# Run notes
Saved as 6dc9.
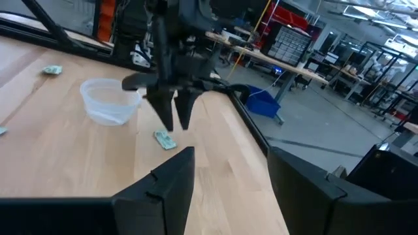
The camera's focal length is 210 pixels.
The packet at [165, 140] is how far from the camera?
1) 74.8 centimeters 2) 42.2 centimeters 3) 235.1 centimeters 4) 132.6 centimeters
2)
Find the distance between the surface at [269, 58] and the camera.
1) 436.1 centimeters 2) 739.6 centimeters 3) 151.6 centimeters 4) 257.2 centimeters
4)
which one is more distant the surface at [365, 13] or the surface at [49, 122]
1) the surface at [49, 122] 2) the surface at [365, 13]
2)
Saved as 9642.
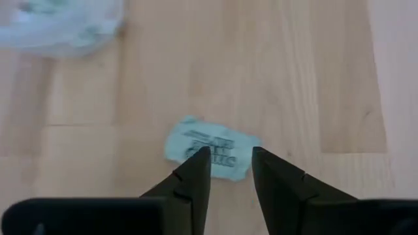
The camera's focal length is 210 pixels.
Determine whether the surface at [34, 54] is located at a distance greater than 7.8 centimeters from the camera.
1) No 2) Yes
2)
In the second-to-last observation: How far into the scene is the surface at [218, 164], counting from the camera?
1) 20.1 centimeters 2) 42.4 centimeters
2)
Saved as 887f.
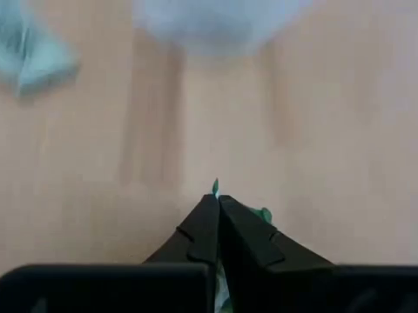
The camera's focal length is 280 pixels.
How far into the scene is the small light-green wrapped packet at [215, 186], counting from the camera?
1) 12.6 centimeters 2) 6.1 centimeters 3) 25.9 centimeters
1)
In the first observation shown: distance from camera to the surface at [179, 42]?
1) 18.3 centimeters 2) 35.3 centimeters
2)
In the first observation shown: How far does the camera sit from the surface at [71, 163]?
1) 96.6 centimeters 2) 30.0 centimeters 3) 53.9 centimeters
2)
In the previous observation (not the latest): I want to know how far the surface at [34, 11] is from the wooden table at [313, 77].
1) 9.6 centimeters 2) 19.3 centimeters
2)
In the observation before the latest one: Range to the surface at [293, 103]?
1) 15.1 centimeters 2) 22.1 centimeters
1)
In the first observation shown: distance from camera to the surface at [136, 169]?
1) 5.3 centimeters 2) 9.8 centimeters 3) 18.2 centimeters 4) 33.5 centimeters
4)
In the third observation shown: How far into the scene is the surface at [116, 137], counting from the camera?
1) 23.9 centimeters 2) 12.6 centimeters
2)
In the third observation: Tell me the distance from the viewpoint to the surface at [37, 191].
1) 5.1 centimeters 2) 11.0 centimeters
2)
